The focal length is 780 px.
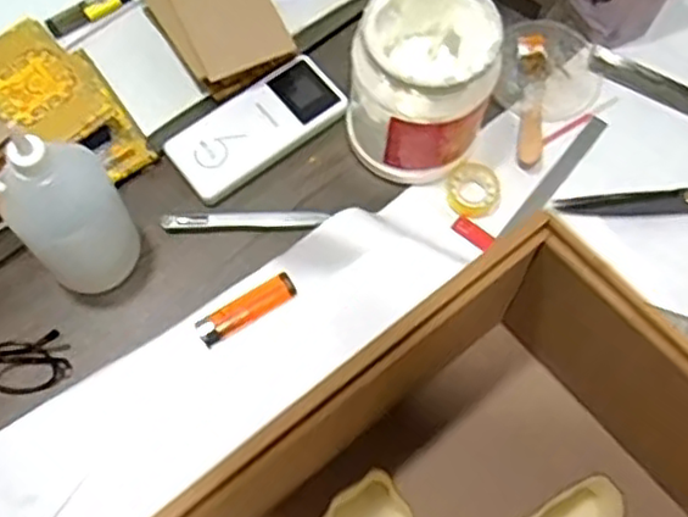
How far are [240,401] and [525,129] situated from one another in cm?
32.4

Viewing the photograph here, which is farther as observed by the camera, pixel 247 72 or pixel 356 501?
pixel 247 72

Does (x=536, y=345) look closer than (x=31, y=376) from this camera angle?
Yes

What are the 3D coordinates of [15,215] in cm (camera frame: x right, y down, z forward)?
(-22.0, -2.9, 51.5)

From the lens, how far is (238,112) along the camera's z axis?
2.171ft

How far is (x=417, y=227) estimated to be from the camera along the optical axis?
0.650 meters

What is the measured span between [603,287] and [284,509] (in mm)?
246

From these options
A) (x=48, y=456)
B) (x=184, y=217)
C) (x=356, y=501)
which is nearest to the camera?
(x=356, y=501)

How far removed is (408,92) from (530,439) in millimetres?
250

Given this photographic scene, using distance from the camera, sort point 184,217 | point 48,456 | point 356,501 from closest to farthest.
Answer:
point 356,501
point 48,456
point 184,217

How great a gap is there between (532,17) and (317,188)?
0.253 meters

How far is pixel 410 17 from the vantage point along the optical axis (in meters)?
0.592

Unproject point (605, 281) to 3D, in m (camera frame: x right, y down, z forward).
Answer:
(0.133, 0.011, 0.405)

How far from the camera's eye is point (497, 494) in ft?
1.681

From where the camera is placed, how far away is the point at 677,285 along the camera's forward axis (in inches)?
24.76

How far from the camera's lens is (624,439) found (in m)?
0.504

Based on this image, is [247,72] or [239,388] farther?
[247,72]

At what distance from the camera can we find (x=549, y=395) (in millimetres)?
523

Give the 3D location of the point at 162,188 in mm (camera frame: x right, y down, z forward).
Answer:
(-151, -58, 647)

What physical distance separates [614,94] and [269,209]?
31.2 centimetres

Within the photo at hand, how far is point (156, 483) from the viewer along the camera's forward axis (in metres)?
0.578

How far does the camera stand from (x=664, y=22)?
2.376 ft

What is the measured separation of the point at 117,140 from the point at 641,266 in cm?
43.4
